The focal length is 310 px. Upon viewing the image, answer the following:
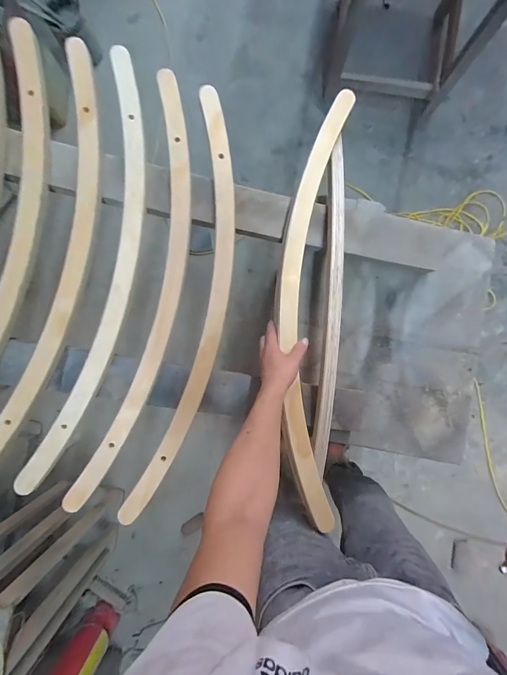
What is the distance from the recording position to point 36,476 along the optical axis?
23.80 inches

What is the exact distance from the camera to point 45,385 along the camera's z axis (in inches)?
23.75

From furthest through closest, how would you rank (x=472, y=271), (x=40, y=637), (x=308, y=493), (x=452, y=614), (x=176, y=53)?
(x=176, y=53)
(x=40, y=637)
(x=472, y=271)
(x=308, y=493)
(x=452, y=614)

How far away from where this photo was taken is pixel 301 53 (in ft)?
4.25

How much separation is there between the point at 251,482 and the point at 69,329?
458 mm

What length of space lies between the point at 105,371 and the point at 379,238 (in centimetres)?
65.0

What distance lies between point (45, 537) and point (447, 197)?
2.05m

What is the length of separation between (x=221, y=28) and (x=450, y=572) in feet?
8.09

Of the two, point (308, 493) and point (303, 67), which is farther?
point (303, 67)

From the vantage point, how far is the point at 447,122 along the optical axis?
135.2cm

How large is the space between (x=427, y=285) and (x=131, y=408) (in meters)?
0.71

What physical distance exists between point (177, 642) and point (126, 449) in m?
1.16

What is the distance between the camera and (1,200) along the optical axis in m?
0.59

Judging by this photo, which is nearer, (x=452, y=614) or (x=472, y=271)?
(x=452, y=614)

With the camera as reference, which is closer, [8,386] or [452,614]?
[452,614]

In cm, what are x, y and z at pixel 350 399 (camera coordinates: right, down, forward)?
(22.5, 14.5, 70.8)

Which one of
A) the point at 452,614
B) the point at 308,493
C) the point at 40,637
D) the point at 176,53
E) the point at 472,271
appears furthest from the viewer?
the point at 176,53

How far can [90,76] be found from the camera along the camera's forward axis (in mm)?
609

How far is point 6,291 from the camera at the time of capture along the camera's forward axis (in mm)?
571

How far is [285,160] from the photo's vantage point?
1365 millimetres

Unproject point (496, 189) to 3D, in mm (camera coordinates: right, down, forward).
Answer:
(1060, -647, 1333)

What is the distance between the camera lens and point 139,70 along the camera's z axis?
3.927ft

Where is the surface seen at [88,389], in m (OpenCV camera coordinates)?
(-0.323, 0.103, 0.600)
